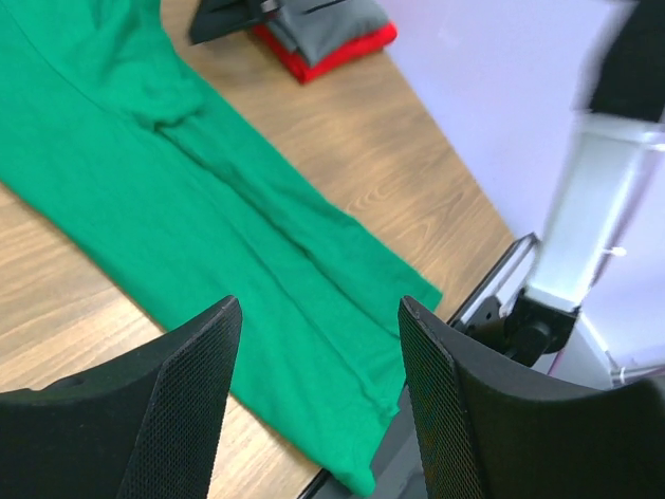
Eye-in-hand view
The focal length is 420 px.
<question>distance from camera to the dark grey t-shirt seen at x=343, y=17?
1) 57 cm
2) 35 cm
3) 94 cm</question>
<answer>1</answer>
<question>Depth of the point at x=543, y=305 from the viewer?
1) 43 cm
2) 26 cm</question>
<answer>1</answer>
<question>I'm checking: the point at x=144, y=330 further than 20 cm from the camera?
1) Yes
2) No</question>
<answer>1</answer>
<question>What depth would a depth sensor at the camera report for the point at x=356, y=394?
1) 22 cm
2) 41 cm
3) 12 cm
4) 6 cm</question>
<answer>2</answer>
<question>I'd like the distance from the camera to the point at x=61, y=140.
1) 35 cm
2) 11 cm
3) 20 cm</question>
<answer>1</answer>
<question>How far apart are the point at x=543, y=305 and the dark grey t-shirt seen at x=343, y=17 in real space, point to point?
1) 46 cm
2) 12 cm
3) 24 cm</question>
<answer>1</answer>
